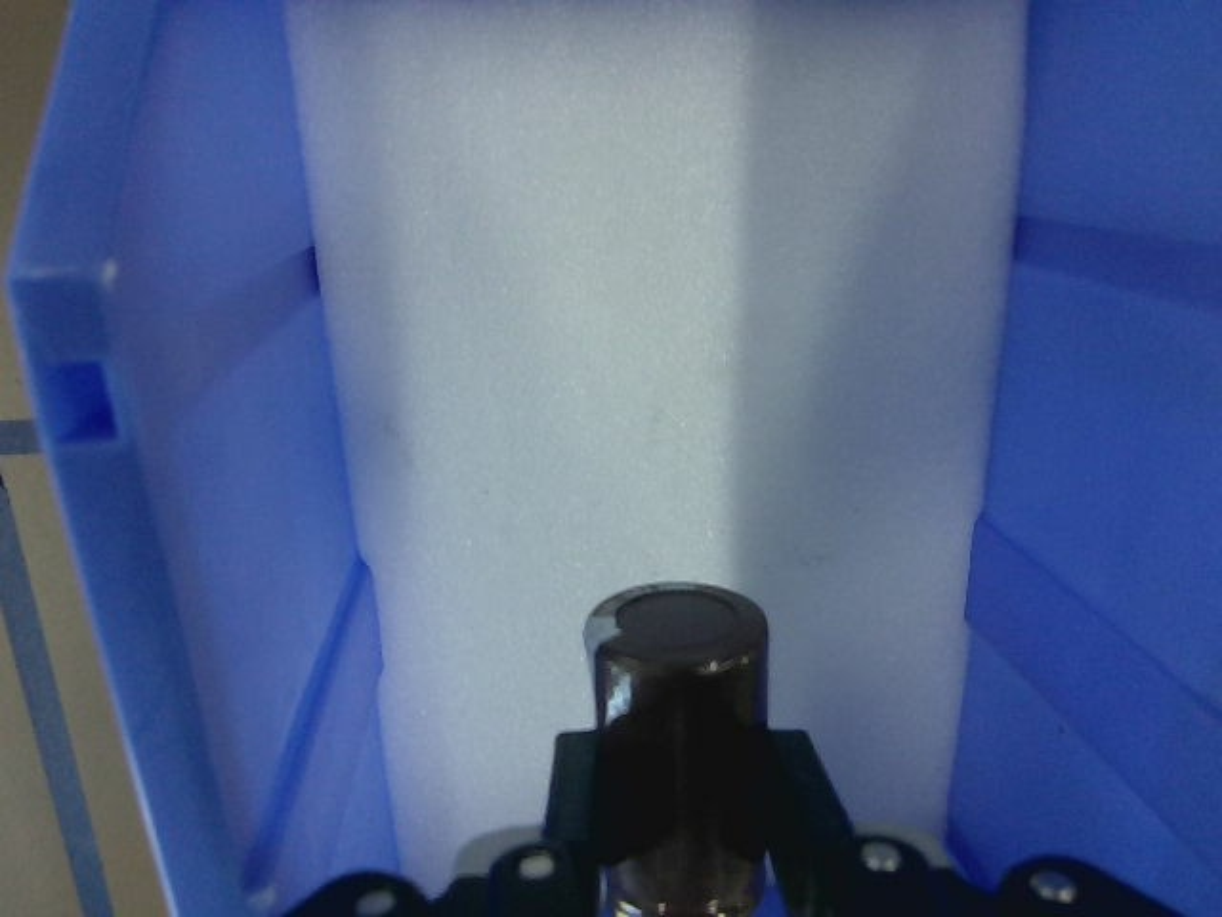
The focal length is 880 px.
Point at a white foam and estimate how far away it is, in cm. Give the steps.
Location: (663, 258)
Edge pixels: (346, 446), (984, 446)
Size in the image = 984 − 346 = 638 px
Physical size ≈ 19.0 cm
Distance = focal length × physical size / size in the image = 880 × 19.0 / 638 = 26.2 cm
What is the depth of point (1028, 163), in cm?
24.0
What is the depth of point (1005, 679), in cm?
27.4
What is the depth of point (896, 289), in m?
0.251
